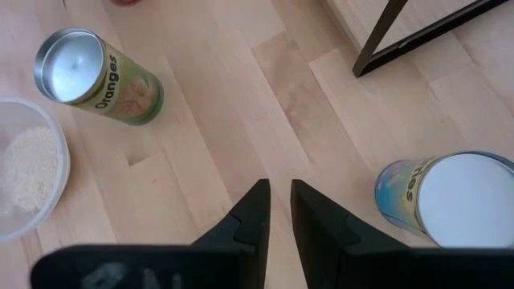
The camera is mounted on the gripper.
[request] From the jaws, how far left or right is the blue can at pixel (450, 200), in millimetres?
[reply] Around 108 mm to the right.
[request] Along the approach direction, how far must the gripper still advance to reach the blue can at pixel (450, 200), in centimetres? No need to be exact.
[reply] The blue can at pixel (450, 200): 4 cm.
